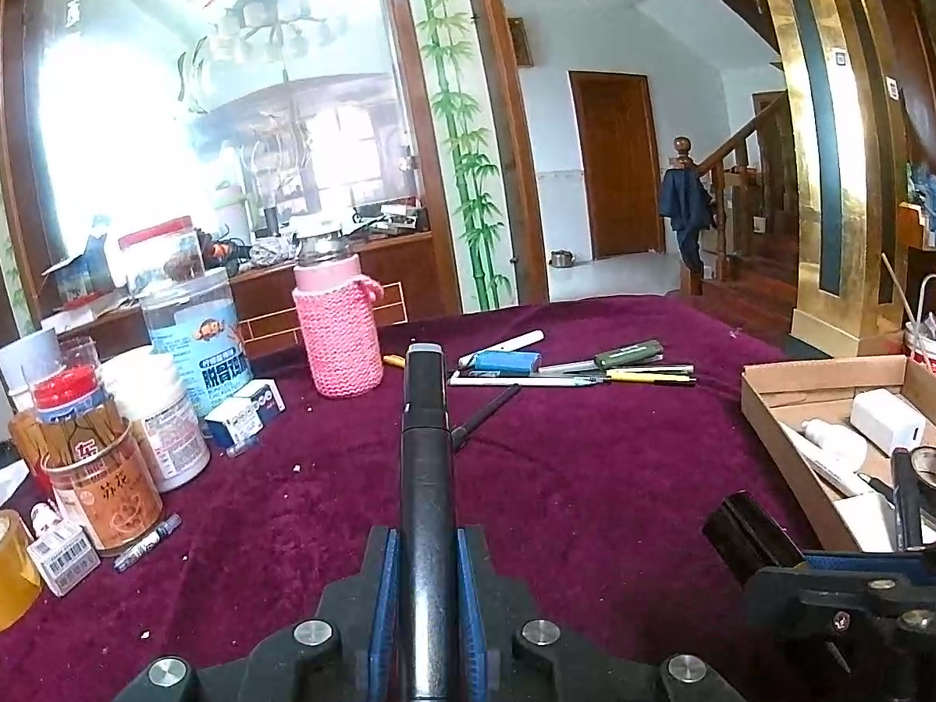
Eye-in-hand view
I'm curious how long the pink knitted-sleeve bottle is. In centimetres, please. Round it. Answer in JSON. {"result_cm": 17}
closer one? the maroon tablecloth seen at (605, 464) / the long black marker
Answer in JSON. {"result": "long black marker"}
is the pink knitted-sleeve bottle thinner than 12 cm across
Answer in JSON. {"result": true}
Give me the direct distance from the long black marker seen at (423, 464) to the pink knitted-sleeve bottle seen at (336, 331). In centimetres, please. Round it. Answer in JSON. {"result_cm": 36}
